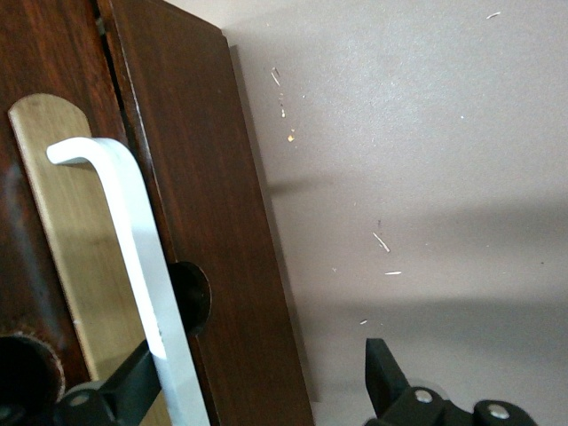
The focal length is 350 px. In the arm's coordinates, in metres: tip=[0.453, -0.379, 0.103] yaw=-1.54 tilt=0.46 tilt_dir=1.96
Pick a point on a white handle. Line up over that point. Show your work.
White handle: pixel (134, 256)
Spot straight below the gripper: (334, 265)
Error right in the image ≈ -0.028 m
Error up in the image ≈ 0.057 m
Image right, in the arm's axes = (cos(yaw), sin(yaw)) = (cos(-1.54), sin(-1.54)) = (0.031, -1.000)
Image up, in the arm's axes = (-sin(yaw), cos(yaw)) = (1.000, 0.031)
Move = error right × image right + error up × image up = -0.028 × (0.031, -1.000) + 0.057 × (1.000, 0.031) = (0.056, 0.030) m
New position = tip + move = (0.453, -0.379) + (0.056, 0.030) = (0.509, -0.349) m
Length of the move = √(0.056² + 0.030²) = 0.064 m
Lined up to begin with (within 0.02 m)? 0.064 ≥ 0.02, so no
